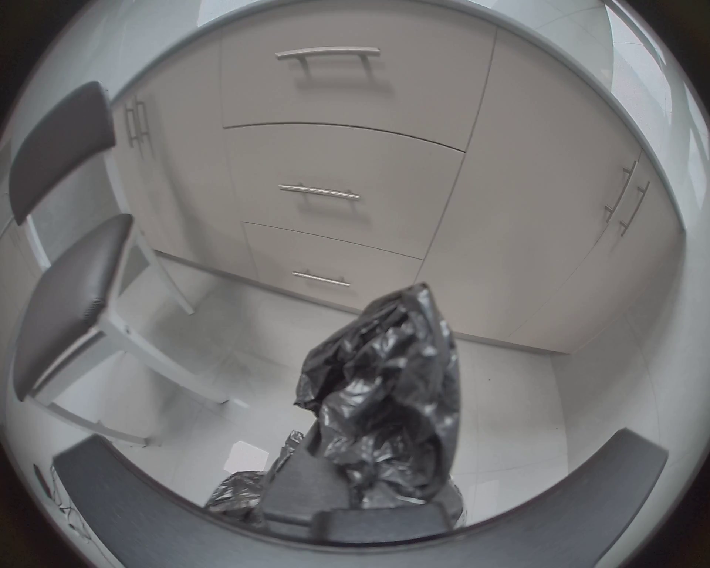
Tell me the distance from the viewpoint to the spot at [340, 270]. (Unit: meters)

The spot at [340, 270] sits about 0.483 meters away.

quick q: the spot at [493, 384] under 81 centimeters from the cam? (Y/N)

Y

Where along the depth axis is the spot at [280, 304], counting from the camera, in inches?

Roughly 26.8 inches from the viewpoint.

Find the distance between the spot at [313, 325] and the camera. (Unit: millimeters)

Approximately 636 millimeters.

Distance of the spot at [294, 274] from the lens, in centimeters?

Roughly 49.6 centimeters from the viewpoint.

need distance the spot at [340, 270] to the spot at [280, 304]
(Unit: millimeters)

Around 329 millimeters, point to point.

